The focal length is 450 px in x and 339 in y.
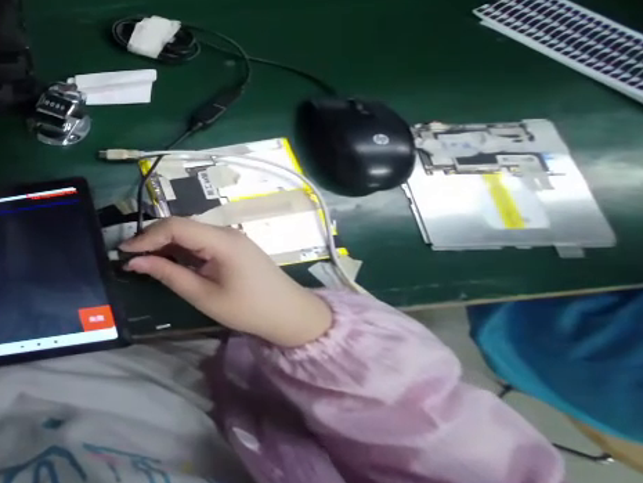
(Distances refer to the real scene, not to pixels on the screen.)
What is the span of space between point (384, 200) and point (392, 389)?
185 mm

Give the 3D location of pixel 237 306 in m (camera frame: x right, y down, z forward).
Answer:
(-0.043, 0.052, 0.297)

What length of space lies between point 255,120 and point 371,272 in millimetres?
176

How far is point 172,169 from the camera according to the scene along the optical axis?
362 millimetres

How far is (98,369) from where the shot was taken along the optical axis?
1.236 ft

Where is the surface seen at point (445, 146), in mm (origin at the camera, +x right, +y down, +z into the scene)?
(94, -105, 469)

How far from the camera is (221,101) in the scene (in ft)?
1.280

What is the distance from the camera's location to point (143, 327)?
0.335 meters

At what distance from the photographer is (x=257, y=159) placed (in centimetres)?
40.0

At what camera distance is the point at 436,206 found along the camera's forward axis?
1.512ft

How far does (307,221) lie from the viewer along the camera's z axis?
16.06 inches

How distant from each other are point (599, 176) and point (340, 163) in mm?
208

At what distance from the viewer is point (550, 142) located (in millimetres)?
517

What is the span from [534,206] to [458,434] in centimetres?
23.4

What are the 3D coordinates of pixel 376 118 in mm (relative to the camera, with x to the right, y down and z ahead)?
(46, -128, 420)

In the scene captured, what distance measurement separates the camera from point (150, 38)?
36.1cm
